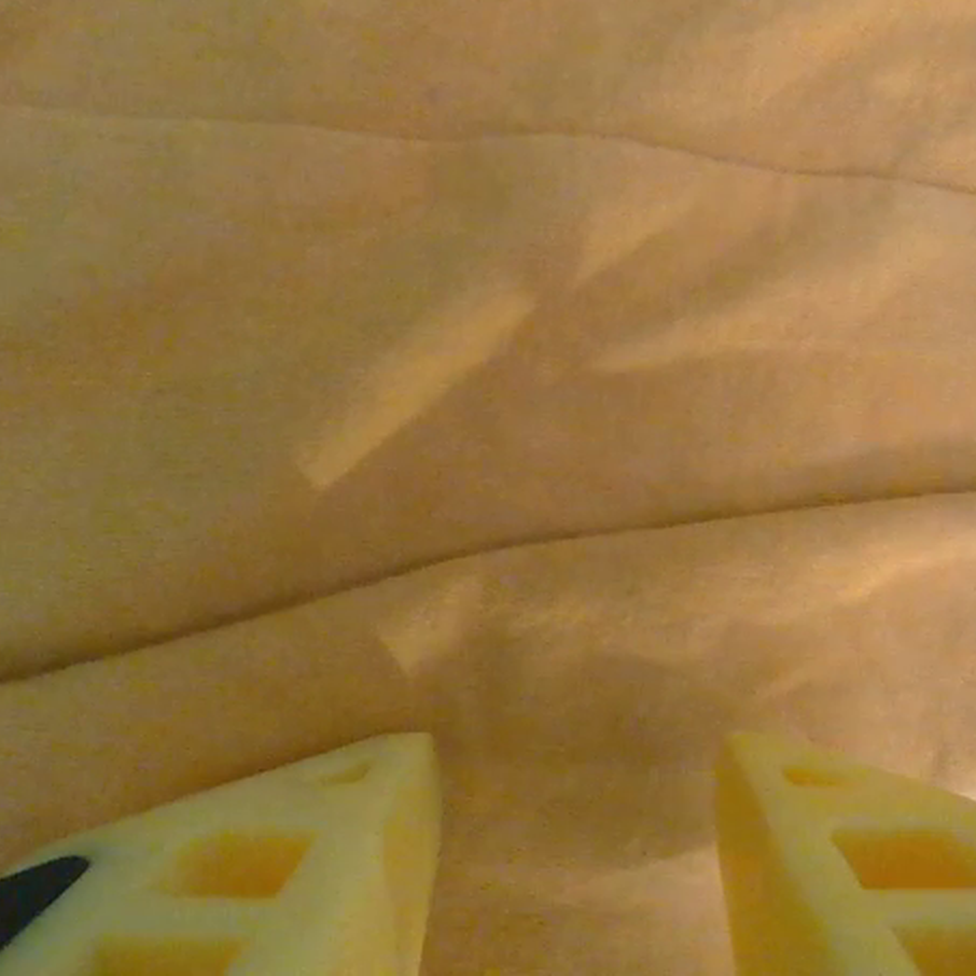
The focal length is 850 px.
Report the crinkled sheet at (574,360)'s offset above or below the gripper's aim line in the gripper's frame. Roughly is fine. Don't use digits.
Up forty-one millimetres.
How far ahead along the tool axis is the crinkled sheet from the TCP? Roughly is fine. Don't use digits.
Twenty-two millimetres.
